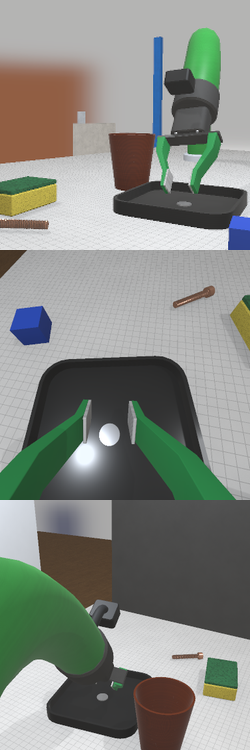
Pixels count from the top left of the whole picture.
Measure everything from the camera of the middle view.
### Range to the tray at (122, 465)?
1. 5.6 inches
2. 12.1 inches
1. 5.6 inches

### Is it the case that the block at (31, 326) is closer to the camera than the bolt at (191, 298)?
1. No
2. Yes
2. Yes

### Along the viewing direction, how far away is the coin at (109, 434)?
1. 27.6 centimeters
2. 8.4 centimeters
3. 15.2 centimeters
3. 15.2 centimeters

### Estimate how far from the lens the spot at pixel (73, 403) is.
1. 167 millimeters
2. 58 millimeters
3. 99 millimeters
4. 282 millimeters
1. 167 millimeters

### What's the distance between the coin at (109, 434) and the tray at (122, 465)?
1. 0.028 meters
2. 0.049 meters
1. 0.028 meters

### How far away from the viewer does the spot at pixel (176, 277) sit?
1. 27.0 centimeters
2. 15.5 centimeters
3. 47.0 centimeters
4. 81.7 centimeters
1. 27.0 centimeters

